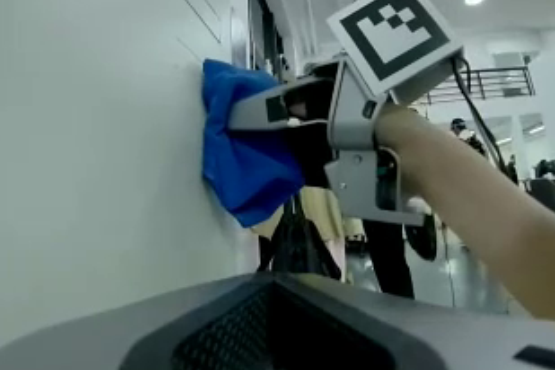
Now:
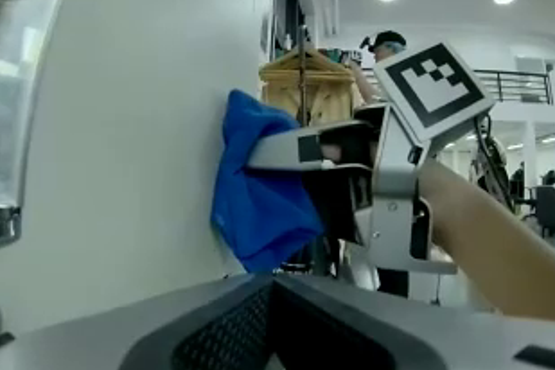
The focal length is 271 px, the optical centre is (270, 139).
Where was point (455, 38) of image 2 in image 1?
hidden
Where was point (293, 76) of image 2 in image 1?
hidden
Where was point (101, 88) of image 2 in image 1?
[50, 247]
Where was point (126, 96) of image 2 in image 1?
[79, 241]
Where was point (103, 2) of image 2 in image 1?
[31, 151]
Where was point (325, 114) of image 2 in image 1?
hidden
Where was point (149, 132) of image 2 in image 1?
[113, 264]
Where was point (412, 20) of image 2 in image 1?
hidden
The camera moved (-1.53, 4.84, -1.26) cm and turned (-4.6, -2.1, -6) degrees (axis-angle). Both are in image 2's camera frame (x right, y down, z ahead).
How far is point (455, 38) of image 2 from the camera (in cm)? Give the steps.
Match in image 1: hidden, so can't triangulate
Depth ≈ 499.9 cm
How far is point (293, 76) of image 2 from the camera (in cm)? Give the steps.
Match in image 1: hidden, so can't triangulate
Depth ≈ 123.7 cm
